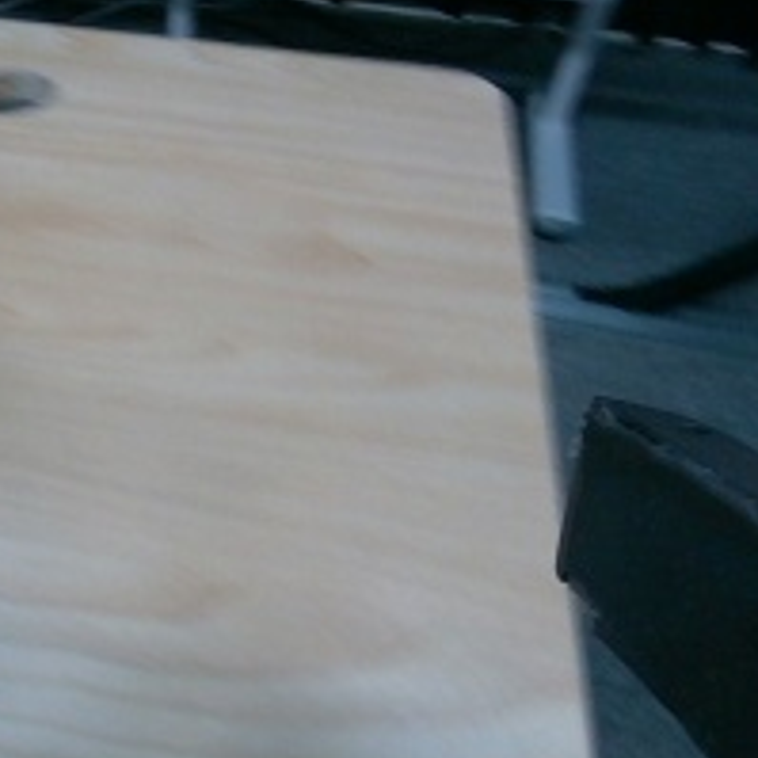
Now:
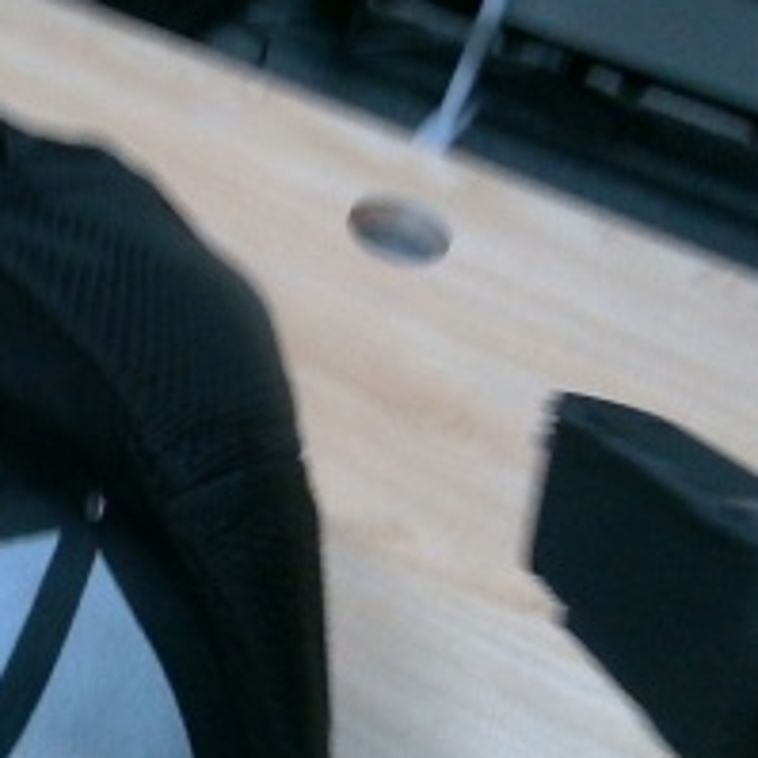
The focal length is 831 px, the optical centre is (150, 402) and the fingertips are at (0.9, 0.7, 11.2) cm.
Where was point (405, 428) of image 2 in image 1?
[11, 234]
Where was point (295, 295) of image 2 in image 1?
out of view
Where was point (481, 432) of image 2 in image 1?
[88, 221]
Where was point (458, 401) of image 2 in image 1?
[64, 204]
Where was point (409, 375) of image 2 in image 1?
[15, 194]
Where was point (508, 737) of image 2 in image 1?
[110, 433]
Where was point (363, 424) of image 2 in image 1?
out of view
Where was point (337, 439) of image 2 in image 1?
out of view
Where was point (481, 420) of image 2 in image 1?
[86, 213]
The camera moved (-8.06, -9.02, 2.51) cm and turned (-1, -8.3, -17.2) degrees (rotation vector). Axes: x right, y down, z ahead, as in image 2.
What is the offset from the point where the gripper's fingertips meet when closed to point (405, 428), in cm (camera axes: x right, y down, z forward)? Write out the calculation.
Match in image 1: (11, 234)
Lens distortion: small
With the camera's turn undone = (11, 234) rotated by (1, 8.3, 17.2) degrees = (188, 205)
Parallax in y = 205 - 428 = -223 px
Pixels from centre = 205 - 402 = -197 px
Depth = (focal length × move down - pixels from centre × move ahead) / parallax = (831 × (-9.02) - (-197) × 2.51) / (-223) = (-7495.62 - (-494.47)) / (-223) = -7001.15 / (-223) = 31.4 cm
Right of the camera = (x - centre x) × depth / focal length = (405 - 150) × 31.4 / 831 = 9.6 cm
Down from the camera = (y - centre y) × depth / focal length = (428 - 402) × 31.4 / 831 = 1.0 cm
From the fingertips = (right, down, depth) - fingertips = (9.6, 1.0, 31.4) - (0.9, 0.7, 11.2) = (8.7, 0.3, 20.2) cm
Would the fingertips close on that exact spot? no
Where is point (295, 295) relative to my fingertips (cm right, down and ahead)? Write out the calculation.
Match in image 1: out of view, so can't triangulate
Depth by eye ≈ 35.7 cm
Right of the camera = (x - centre x) × depth / focal length = (295 - 150) × 35.7 / 831 = 6.2 cm
Down from the camera = (y - centre y) × depth / focal length = (295 - 402) × 35.7 / 831 = -4.6 cm
From the fingertips = (right, down, depth) - fingertips = (6.2, -4.6, 35.7) - (0.9, 0.7, 11.2) = (5.3, -5.3, 24.5) cm
Would the fingertips close on that exact spot? no
